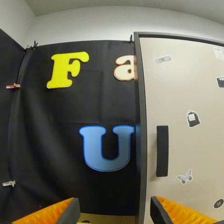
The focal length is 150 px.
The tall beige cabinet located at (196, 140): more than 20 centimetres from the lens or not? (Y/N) Y.
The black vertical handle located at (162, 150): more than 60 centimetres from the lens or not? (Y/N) N.
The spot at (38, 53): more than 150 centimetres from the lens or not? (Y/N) N.
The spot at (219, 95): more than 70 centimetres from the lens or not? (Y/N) N.
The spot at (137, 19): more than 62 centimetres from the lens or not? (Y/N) Y.
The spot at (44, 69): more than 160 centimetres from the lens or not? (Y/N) N.
